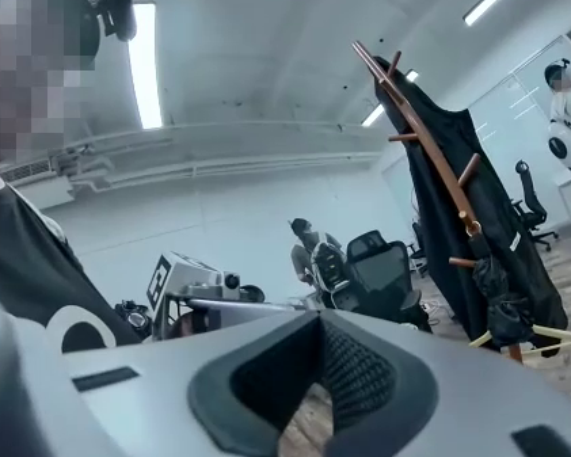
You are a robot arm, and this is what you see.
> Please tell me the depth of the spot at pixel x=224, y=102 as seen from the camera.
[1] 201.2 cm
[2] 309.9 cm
[2]
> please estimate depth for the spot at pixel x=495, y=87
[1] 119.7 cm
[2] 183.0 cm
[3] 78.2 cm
[2]
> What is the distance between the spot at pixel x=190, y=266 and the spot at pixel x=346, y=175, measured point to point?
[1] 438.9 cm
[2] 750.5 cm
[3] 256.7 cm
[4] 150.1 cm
[1]
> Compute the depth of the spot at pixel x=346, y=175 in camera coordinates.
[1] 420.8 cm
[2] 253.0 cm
[1]
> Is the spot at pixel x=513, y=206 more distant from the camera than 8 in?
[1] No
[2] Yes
[2]
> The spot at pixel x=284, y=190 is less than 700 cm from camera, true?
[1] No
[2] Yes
[2]
